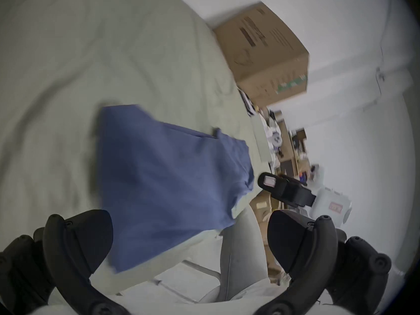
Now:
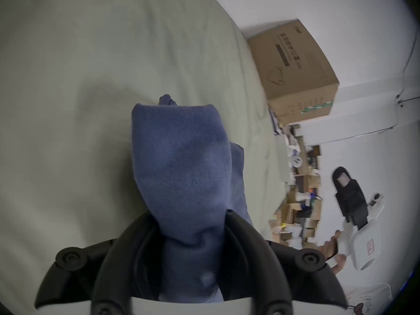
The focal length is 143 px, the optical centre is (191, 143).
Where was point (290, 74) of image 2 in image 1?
[257, 53]
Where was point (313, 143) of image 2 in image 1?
[296, 127]
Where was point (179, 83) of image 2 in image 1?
[104, 47]
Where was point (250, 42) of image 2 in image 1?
[216, 31]
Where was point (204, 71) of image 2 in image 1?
[140, 41]
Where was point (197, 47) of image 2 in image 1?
[135, 24]
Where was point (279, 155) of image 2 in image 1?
[257, 135]
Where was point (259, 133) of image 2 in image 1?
[222, 106]
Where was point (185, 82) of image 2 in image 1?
[113, 47]
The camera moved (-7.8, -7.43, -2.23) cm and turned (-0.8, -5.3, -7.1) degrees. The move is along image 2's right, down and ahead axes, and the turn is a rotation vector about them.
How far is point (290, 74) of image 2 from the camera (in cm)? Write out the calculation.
Match in image 1: (257, 53)
Lens distortion: too large to triangulate
Estimated depth ≈ 66.5 cm
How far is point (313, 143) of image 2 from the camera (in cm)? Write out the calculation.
Match in image 1: (296, 127)
Lens distortion: too large to triangulate
Estimated depth ≈ 221.4 cm
